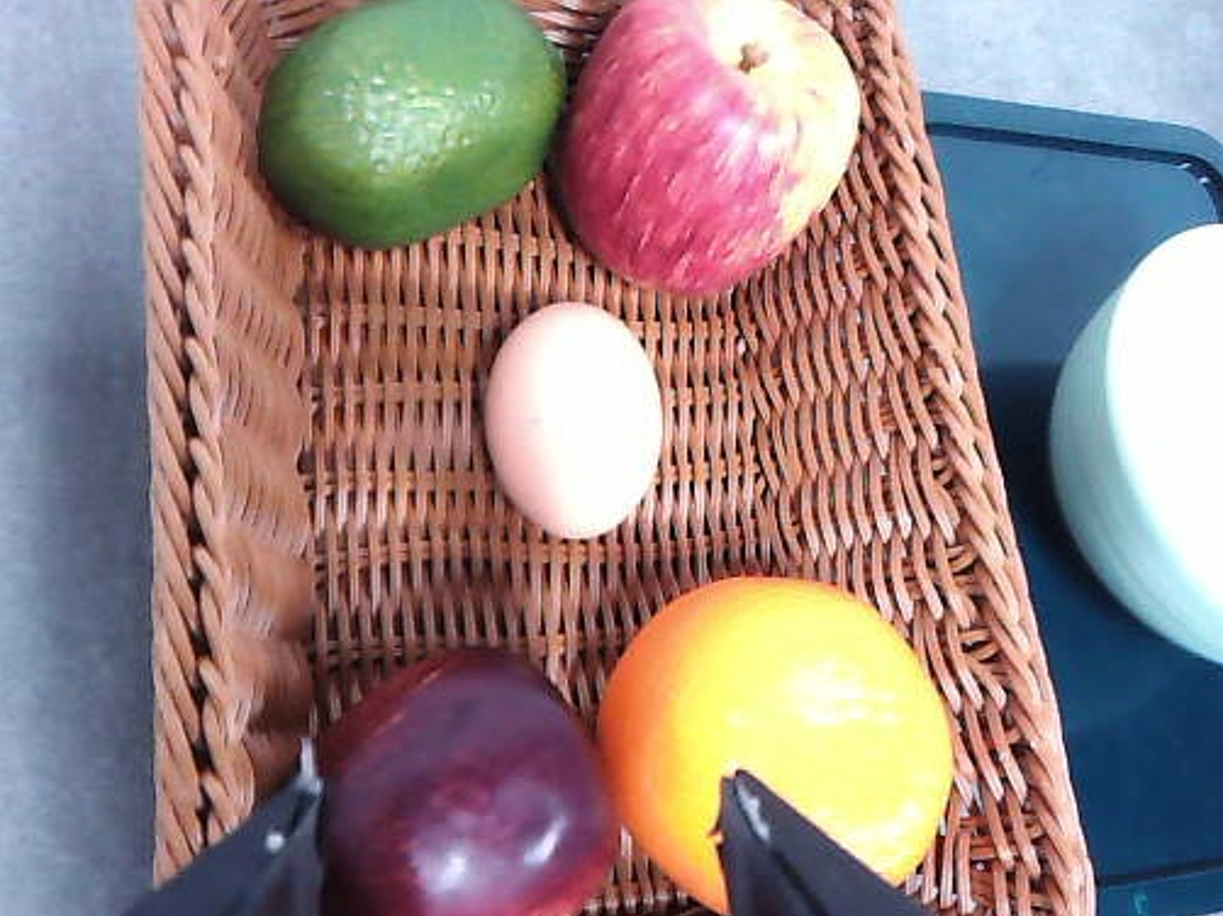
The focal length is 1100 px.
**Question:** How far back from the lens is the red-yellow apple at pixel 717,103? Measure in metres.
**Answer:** 0.256

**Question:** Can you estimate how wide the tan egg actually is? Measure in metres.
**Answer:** 0.043

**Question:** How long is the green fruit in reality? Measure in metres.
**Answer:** 0.075

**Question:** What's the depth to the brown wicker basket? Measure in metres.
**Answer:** 0.274

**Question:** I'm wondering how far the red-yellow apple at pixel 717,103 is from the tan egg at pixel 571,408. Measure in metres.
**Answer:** 0.077

